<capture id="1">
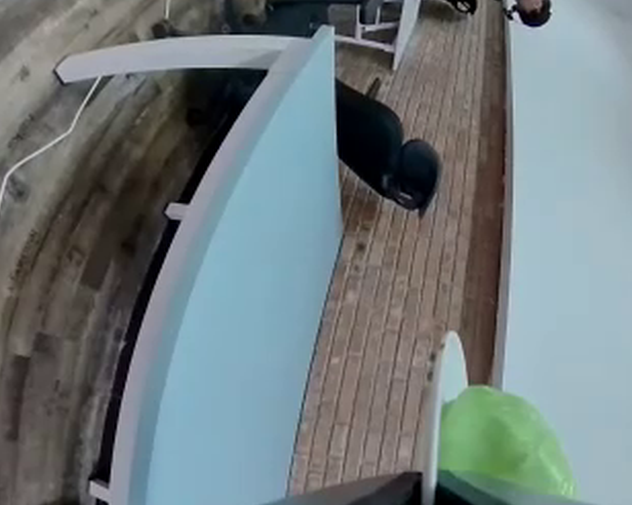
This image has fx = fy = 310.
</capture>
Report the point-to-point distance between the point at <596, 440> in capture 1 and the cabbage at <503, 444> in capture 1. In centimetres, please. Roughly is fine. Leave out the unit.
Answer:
117
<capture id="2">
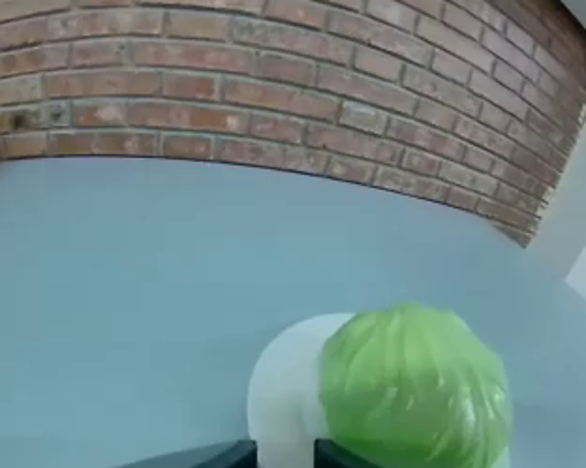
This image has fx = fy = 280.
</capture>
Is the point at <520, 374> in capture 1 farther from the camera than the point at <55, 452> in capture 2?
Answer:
Yes
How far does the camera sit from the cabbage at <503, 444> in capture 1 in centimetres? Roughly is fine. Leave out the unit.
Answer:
8
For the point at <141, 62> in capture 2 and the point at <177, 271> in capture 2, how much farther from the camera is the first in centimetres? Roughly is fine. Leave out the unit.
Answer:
25
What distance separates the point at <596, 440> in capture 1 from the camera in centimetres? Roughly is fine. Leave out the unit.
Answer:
63
